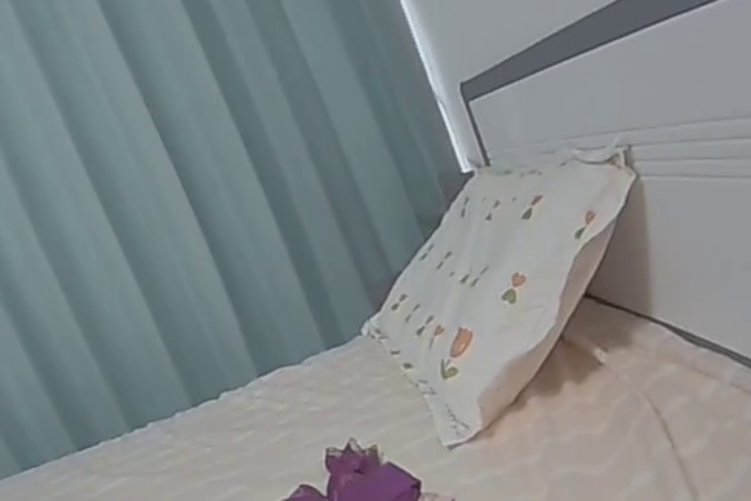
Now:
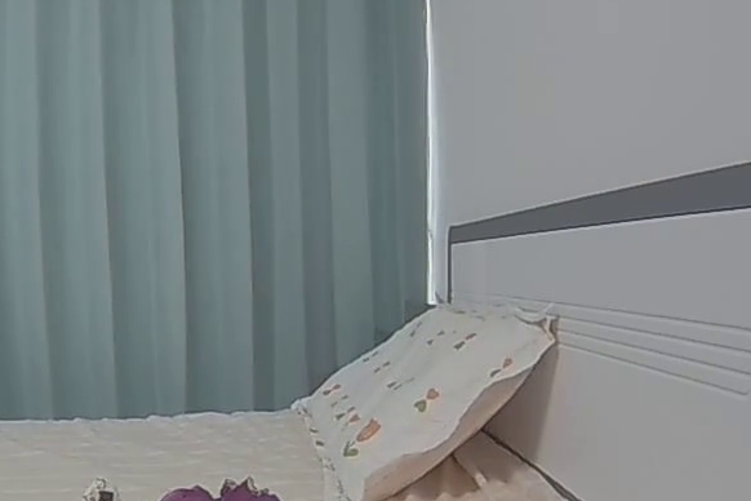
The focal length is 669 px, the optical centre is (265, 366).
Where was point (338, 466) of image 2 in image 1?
[440, 390]
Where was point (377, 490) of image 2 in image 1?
[493, 406]
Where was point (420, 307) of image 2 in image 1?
[458, 179]
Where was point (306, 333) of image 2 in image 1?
[348, 248]
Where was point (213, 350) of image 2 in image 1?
[261, 300]
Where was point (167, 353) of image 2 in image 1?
[215, 320]
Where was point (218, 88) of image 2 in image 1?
[163, 32]
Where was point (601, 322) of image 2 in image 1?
[687, 139]
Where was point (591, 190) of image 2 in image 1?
out of view
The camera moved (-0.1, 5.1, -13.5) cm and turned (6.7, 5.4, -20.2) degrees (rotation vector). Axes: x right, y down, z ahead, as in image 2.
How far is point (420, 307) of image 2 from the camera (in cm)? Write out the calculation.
In image 1: (458, 179)
Lens distortion: too large to triangulate
Estimated depth ≈ 197.1 cm
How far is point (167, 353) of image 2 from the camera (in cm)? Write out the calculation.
In image 1: (215, 320)
Lens distortion: small
With the camera's turn undone = (215, 320) rotated by (-6.7, -5.4, 20.2) degrees = (158, 371)
Parallax in y = 371 - 353 = 18 px
Pixels from centre = 371 - 366 = 5 px
Depth = (focal length · move down - pixels from centre · move ahead) / parallax = (669 · 5.1 - 5 · (-13.5)) / 18 = (3411.9 - (-67.5)) / 18 = 3479.4 / 18 = 193.3 cm
